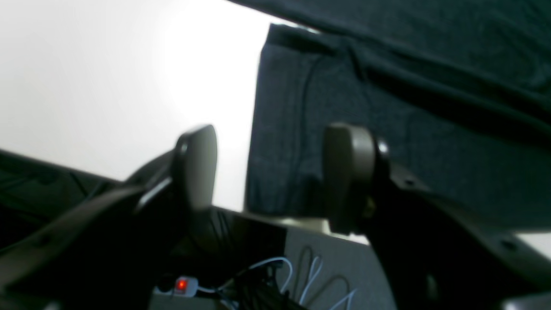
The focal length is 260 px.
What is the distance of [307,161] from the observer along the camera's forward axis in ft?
0.436

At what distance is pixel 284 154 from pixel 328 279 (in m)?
0.818

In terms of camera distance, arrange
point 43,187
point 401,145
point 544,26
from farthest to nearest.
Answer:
point 43,187, point 544,26, point 401,145

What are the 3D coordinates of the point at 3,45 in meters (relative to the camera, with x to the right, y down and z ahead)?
(-0.118, -0.047, 0.111)

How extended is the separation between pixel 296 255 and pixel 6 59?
81.5 cm

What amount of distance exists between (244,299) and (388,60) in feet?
2.007

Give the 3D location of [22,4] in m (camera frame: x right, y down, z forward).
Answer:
(-0.117, -0.070, 0.119)

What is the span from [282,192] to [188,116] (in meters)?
0.057

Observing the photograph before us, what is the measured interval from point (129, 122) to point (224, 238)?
2.314 feet

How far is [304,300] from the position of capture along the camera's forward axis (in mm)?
785

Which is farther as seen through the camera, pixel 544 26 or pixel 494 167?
pixel 544 26

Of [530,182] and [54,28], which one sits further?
[530,182]

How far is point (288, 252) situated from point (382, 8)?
0.751 m

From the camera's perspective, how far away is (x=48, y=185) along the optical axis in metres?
0.667

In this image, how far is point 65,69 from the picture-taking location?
0.379ft

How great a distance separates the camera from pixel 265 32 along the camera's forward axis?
0.501 ft

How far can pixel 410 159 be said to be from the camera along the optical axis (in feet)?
0.505

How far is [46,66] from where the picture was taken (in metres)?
0.114

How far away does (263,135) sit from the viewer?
131 millimetres

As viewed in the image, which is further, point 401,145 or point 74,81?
point 401,145

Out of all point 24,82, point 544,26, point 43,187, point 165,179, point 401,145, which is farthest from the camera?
point 43,187

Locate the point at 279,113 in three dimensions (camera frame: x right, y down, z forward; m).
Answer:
(0.002, -0.022, 0.138)

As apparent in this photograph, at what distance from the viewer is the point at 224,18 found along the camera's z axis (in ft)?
0.484
